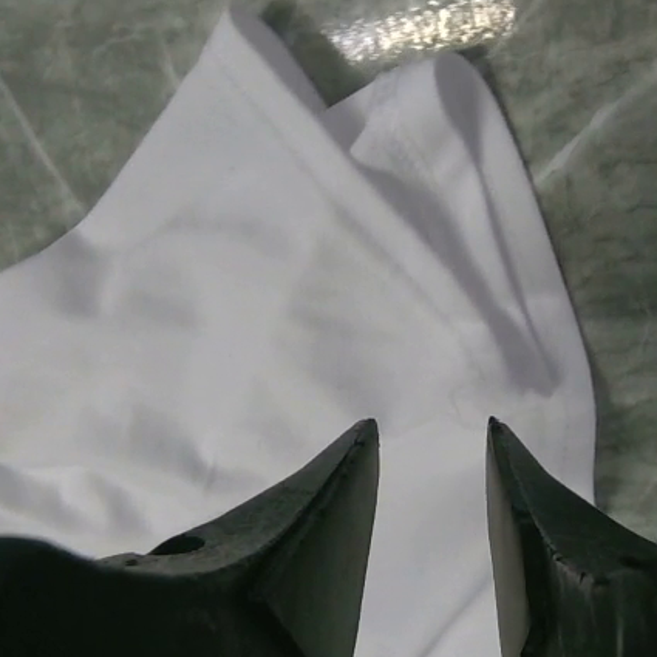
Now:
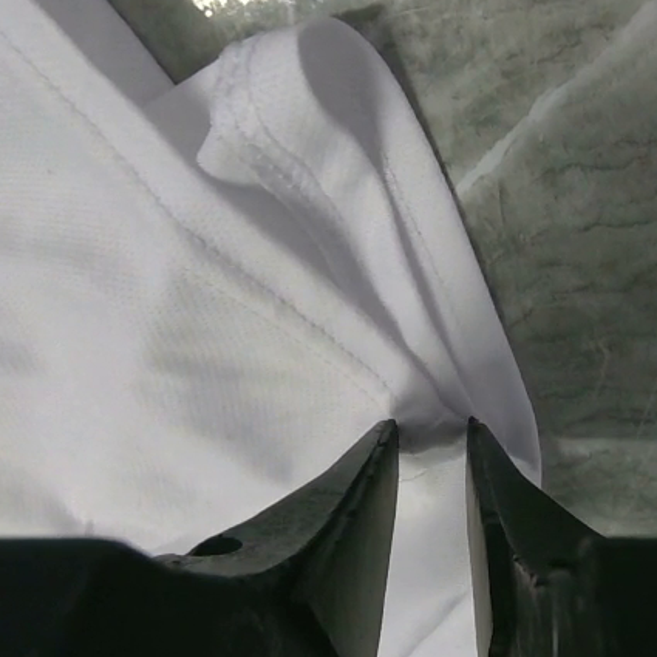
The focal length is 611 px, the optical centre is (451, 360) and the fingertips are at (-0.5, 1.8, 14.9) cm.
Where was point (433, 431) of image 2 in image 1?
[506, 381]
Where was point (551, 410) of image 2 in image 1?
[604, 364]
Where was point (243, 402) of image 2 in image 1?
[354, 356]
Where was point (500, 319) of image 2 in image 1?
[564, 284]
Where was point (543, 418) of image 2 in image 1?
[597, 371]
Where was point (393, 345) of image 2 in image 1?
[477, 308]
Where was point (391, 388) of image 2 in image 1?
[473, 346]
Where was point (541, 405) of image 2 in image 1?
[596, 360]
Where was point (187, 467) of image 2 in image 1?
[300, 417]
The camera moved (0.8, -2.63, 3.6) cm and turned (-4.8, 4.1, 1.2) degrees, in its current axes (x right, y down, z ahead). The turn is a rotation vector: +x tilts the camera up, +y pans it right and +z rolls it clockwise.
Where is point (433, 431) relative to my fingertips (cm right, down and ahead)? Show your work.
In image 1: (506, 381)
Lens distortion: small
Without the rotation = (506, 381) rotated by (4.8, -4.1, -1.2) degrees = (462, 329)
Shift in y = 329 - 431 = -102 px
Pixels from centre = 329 - 360 = -31 px
Depth = (focal length * move down - pixels from centre * move ahead) / shift = (611 * (-2.63) - (-31) * 3.6) / (-102) = (-1606.93 - (-111.6)) / (-102) = -1495.33 / (-102) = 14.7 cm
Right of the camera = (x - centre x) * depth / focal length = (433 - 451) * 14.7 / 611 = -0.4 cm
Down from the camera = (y - centre y) * depth / focal length = (431 - 360) * 14.7 / 611 = 1.7 cm
Offset = (right, down, depth) - fingertips = (-0.4, 1.7, 14.7) - (-0.5, 1.8, 14.9) = (0.1, -0.1, -0.2) cm
Is that point where the fingertips would close? yes
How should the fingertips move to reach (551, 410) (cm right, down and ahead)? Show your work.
In image 1: (604, 364)
Lens distortion: small
Without the rotation = (604, 364) rotated by (4.8, -4.1, -1.2) degrees = (558, 310)
Shift in y = 310 - 410 = -100 px
Pixels from centre = 310 - 360 = -50 px
Depth = (focal length * move down - pixels from centre * move ahead) / shift = (611 * (-2.63) - (-50) * 3.6) / (-100) = (-1606.93 - (-180)) / (-100) = -1426.93 / (-100) = 14.3 cm
Right of the camera = (x - centre x) * depth / focal length = (551 - 451) * 14.3 / 611 = 2.3 cm
Down from the camera = (y - centre y) * depth / focal length = (410 - 360) * 14.3 / 611 = 1.2 cm
Offset = (right, down, depth) - fingertips = (2.3, 1.2, 14.3) - (-0.5, 1.8, 14.9) = (2.8, -0.6, -0.6) cm
Is that point where the fingertips would close? maybe
